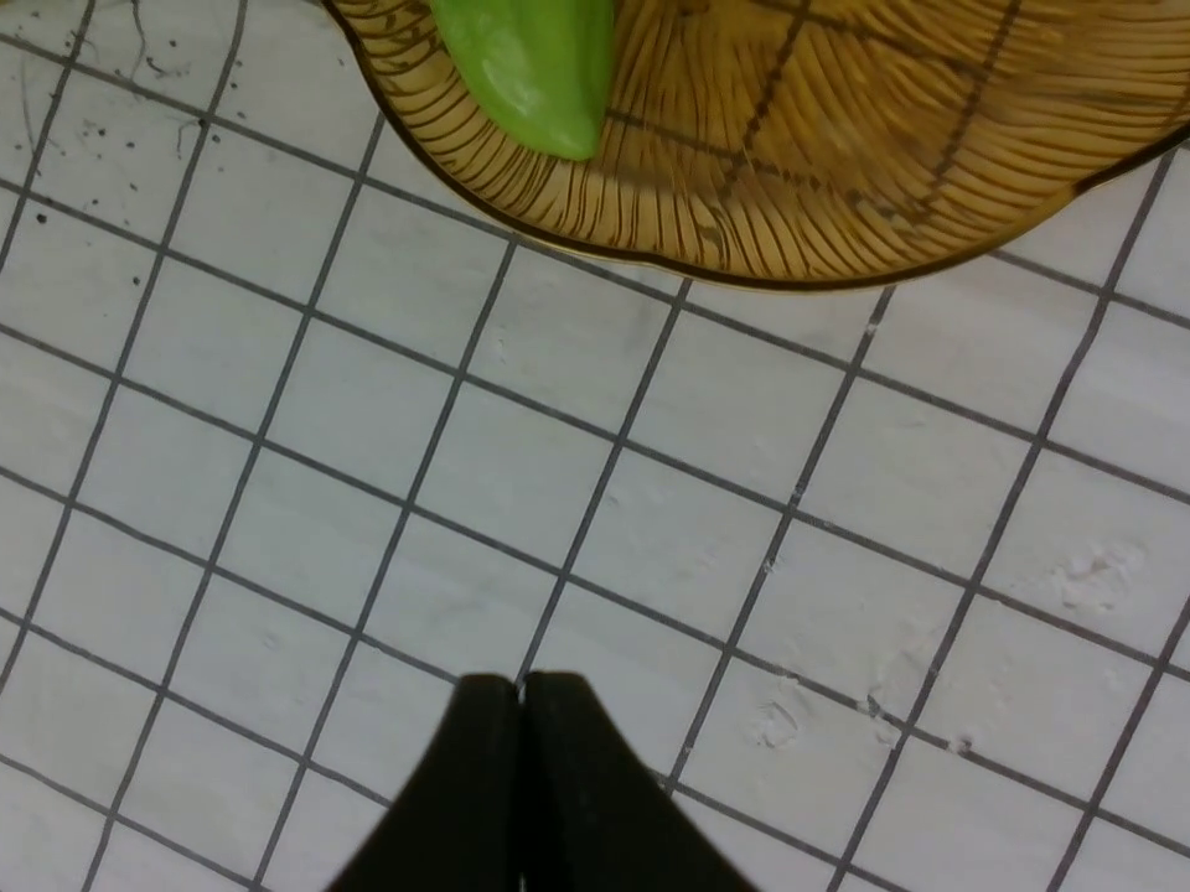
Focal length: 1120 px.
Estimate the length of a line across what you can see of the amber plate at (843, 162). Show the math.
Physical size ≈ 17.1 cm
Edge pixels: (408, 144), (1175, 144)
Size in pixels = 1175 − 408 = 767 px
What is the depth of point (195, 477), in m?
0.33
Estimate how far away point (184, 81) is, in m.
0.33
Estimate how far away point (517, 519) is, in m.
0.31
